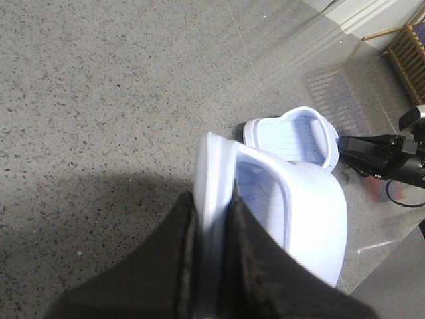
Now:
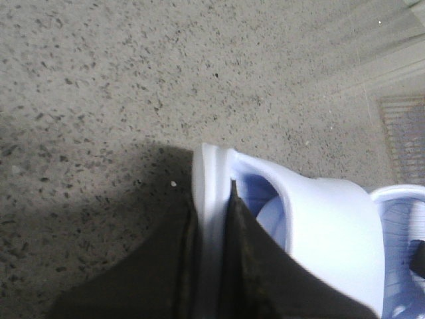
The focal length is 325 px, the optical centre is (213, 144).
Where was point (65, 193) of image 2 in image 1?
[23, 176]
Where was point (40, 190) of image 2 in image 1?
[6, 175]
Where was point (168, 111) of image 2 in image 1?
[84, 116]
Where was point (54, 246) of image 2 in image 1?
[23, 206]
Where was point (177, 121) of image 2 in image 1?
[93, 122]
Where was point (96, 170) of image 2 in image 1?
[40, 160]
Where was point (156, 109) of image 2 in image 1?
[75, 116]
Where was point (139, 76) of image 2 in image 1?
[58, 97]
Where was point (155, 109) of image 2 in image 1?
[74, 116]
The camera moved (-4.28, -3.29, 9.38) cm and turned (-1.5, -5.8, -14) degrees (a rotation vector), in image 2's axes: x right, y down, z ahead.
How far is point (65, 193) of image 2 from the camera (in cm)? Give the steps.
In image 1: (23, 176)
Lens distortion: small
Corrected for the turn = (23, 176) rotated by (1.5, 5.8, 14) degrees = (64, 126)
Parallax in y = 126 - 193 = -67 px
Pixels from centre = 126 - 144 = -18 px
Depth = (focal length · move down - pixels from centre · move ahead) / parallax = (325 · (-3.29) - (-18) · 9.38) / (-67) = (-1069.25 - (-168.84)) / (-67) = -900.41 / (-67) = 13.4 cm
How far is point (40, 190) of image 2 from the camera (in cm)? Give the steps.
In image 1: (6, 175)
Lens distortion: small
Corrected for the turn = (6, 175) rotated by (1.5, 5.8, 14) degrees = (49, 121)
Parallax in y = 121 - 190 = -69 px
Pixels from centre = 121 - 144 = -23 px
Depth = (focal length · move down - pixels from centre · move ahead) / parallax = (325 · (-3.29) - (-23) · 9.38) / (-69) = (-1069.25 - (-215.74)) / (-69) = -853.51 / (-69) = 12.4 cm
